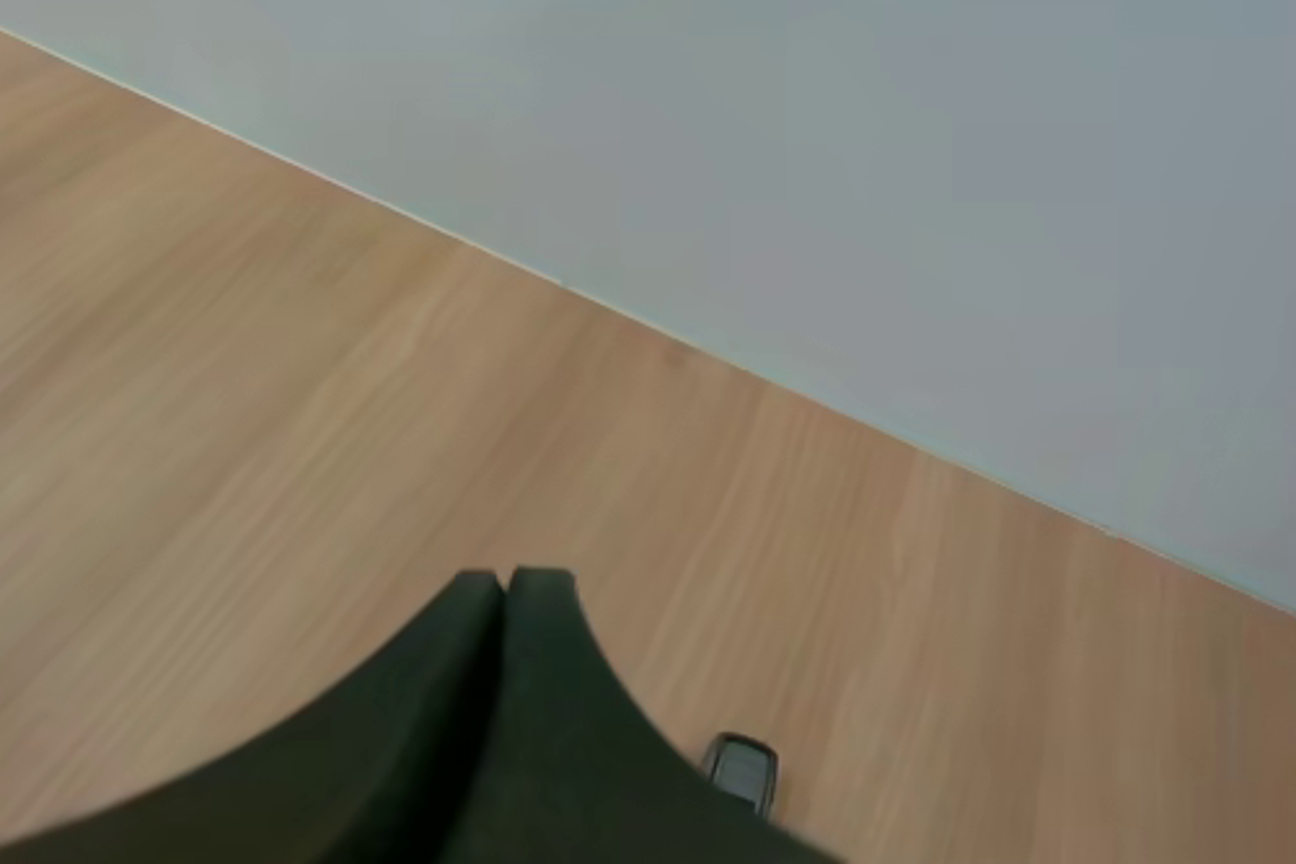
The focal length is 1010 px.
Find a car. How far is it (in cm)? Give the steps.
Pixel: (743, 766)
Opposite edges: (712, 746), (774, 788)
Span in the image = sqrt((774 - 712)^2 + (788 - 746)^2) = 75 px
True span: about 2.6 cm
Depth = focal length * true span / span in the image = 1010 * 2.6 / 75 = 35.0 cm
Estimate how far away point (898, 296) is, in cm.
45.8
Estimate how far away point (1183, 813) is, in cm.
39.9
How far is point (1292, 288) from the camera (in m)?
0.382
